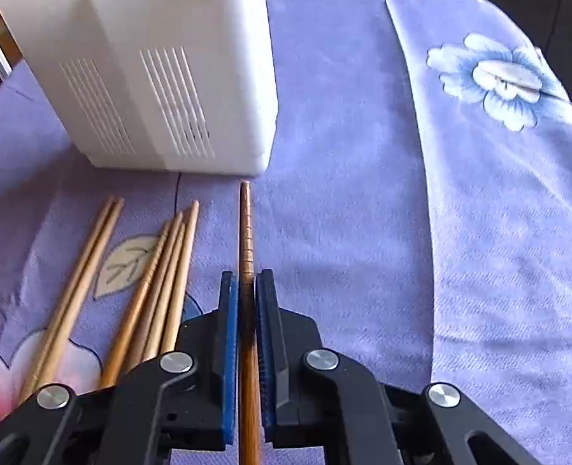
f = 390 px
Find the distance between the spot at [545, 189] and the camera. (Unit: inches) 8.7 inches
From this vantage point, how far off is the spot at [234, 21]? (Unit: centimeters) 15.0 centimeters
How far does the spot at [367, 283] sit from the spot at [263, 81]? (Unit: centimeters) 11.9 centimeters
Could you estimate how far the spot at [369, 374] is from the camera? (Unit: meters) 0.080 meters
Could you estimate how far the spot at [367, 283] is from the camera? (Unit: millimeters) 200 millimeters
